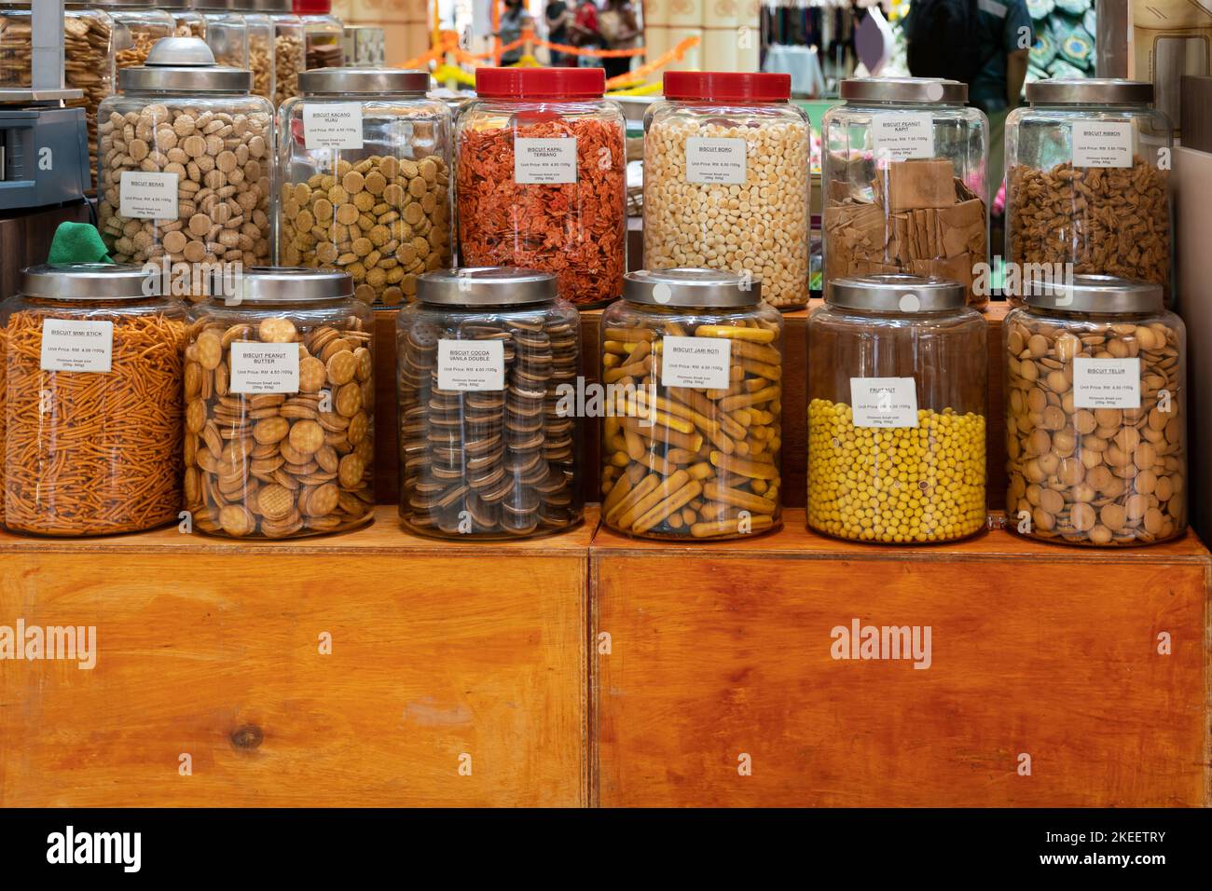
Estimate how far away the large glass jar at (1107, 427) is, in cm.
165.2
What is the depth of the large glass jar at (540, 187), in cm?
181.5
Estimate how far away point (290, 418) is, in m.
1.668
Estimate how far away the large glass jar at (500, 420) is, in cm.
166.7
